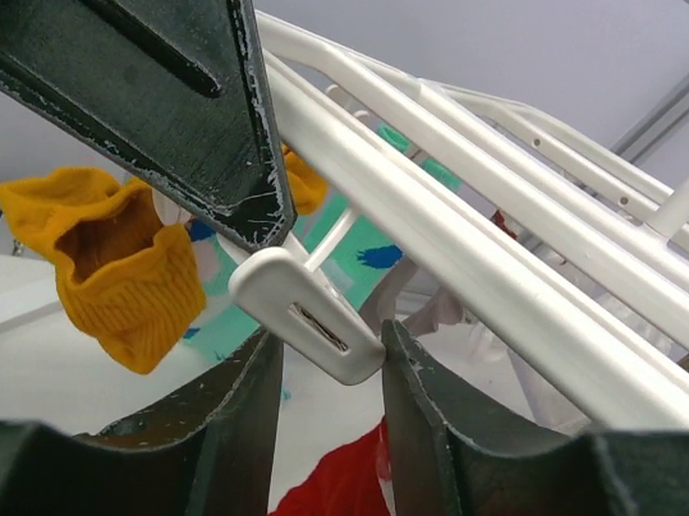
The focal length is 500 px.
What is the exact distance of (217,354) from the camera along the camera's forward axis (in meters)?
0.53

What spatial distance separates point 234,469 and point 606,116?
2.265 feet

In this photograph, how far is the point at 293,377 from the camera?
573 mm

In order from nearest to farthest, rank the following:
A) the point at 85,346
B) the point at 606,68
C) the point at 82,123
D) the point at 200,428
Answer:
the point at 200,428 → the point at 82,123 → the point at 85,346 → the point at 606,68

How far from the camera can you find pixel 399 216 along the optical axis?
109 millimetres

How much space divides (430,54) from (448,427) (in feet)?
1.73

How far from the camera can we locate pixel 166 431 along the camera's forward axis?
7.2cm

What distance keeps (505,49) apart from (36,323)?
55.7cm

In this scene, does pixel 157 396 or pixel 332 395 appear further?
pixel 332 395

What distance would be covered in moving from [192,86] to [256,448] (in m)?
0.08

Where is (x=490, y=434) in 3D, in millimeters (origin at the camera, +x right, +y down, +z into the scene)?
(21, 26, 72)

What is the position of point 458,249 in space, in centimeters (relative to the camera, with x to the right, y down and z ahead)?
(2.4, -0.2, 10.4)

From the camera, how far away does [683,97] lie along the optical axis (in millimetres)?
609

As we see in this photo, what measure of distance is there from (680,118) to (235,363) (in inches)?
27.61

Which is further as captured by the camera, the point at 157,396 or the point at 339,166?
the point at 157,396

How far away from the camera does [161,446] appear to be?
6.1cm

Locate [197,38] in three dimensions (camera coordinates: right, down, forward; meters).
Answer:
(-0.030, -0.044, 0.101)

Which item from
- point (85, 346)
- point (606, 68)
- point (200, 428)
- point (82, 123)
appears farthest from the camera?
point (606, 68)

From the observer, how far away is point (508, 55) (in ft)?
1.81

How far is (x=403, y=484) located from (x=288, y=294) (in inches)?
1.79

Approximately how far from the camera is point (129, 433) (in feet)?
0.23

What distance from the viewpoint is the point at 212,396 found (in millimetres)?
89
